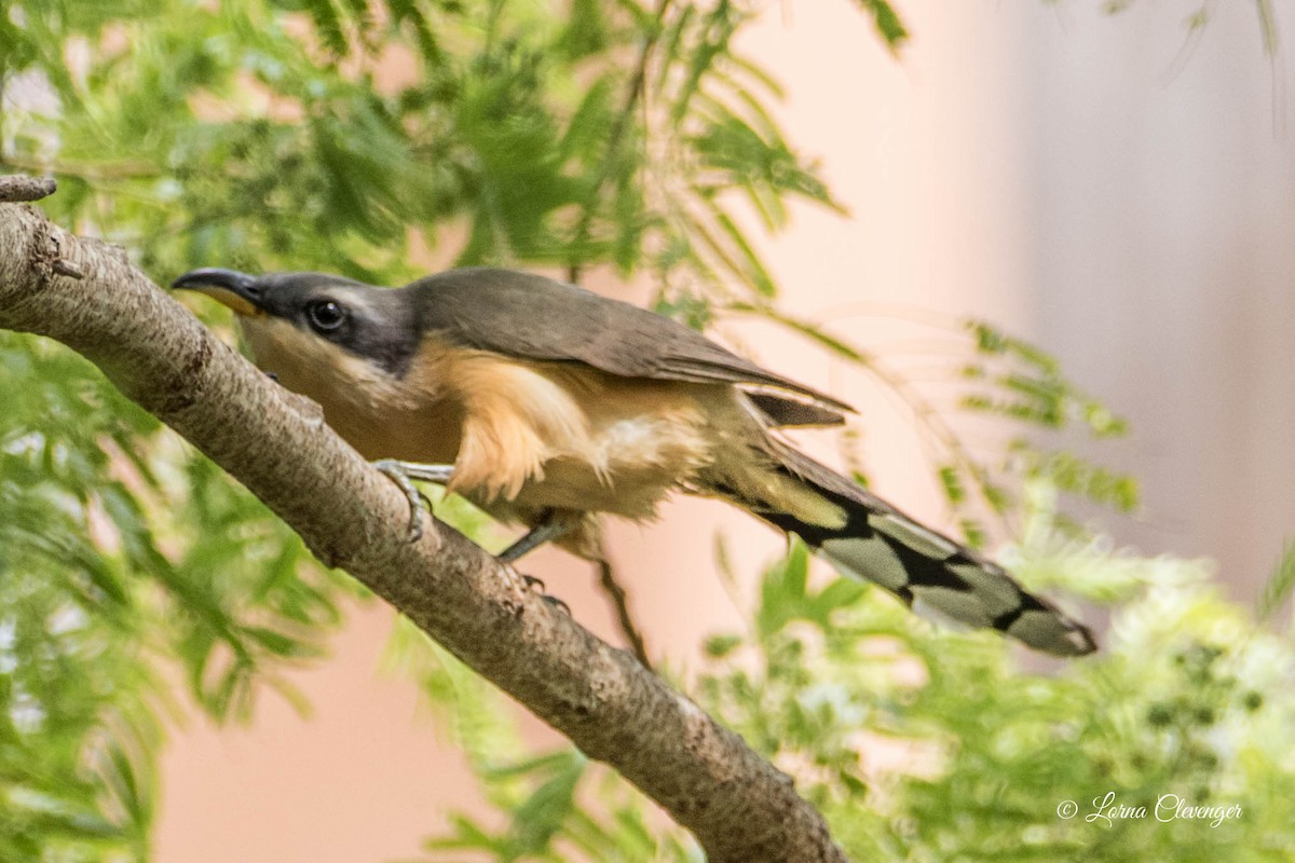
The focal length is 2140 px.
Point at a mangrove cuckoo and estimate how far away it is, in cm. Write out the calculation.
Pixel: (596, 425)
Opposite edges: (181, 276), (1088, 638)
Span in pixels = √((1088 - 181)² + (638 - 276)²) = 977 px
Physical span ≈ 29.0 cm
Distance = focal length · physical span / span in pixels = 2140 · 29.0 / 977 = 63.5 cm
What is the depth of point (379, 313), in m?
0.625
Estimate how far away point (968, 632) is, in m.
0.712
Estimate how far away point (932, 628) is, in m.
0.714
